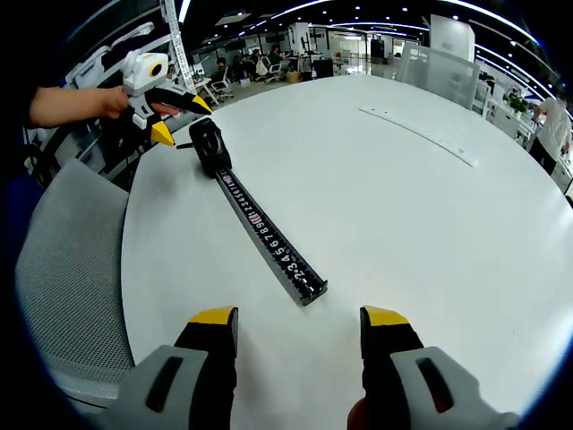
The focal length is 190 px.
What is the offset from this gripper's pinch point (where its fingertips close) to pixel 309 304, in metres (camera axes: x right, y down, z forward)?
(0.009, 0.009, 0.022)

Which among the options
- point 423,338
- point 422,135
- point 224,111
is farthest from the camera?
point 224,111

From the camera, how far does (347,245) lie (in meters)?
0.18

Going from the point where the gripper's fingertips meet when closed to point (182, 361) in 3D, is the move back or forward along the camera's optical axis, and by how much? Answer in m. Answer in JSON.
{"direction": "back", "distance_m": 0.077}

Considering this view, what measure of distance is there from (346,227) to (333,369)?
0.441 ft

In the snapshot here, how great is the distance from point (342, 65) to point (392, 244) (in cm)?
607.7

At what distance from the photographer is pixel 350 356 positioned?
11.4 cm

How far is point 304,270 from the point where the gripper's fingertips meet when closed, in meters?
0.03

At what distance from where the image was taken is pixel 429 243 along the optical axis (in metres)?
0.16

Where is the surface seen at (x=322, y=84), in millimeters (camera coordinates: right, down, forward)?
(113, -525, 596)

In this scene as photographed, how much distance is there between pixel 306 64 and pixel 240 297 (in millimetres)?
5354

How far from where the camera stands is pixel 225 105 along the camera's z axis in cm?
340.8

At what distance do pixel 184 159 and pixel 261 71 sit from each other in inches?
213.52

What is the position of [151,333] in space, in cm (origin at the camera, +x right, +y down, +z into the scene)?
(-15.4, 12.4, 13.4)

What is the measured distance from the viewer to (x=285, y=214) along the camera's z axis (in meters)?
0.21

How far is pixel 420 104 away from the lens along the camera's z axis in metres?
0.43

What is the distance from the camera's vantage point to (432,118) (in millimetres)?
351

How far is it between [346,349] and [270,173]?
23.1 centimetres

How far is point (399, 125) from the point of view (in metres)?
0.32

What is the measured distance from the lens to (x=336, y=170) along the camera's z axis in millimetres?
247

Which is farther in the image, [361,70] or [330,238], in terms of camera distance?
[361,70]

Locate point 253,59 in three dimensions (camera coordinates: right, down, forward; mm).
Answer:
(-1158, -4656, 3967)

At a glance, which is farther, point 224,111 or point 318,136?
point 224,111

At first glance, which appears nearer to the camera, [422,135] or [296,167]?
[296,167]

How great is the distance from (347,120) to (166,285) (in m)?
0.42

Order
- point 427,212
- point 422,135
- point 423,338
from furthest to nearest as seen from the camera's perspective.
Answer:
point 422,135, point 427,212, point 423,338

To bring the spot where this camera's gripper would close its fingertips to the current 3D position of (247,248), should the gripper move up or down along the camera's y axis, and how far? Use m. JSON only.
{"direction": "up", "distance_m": 0.032}
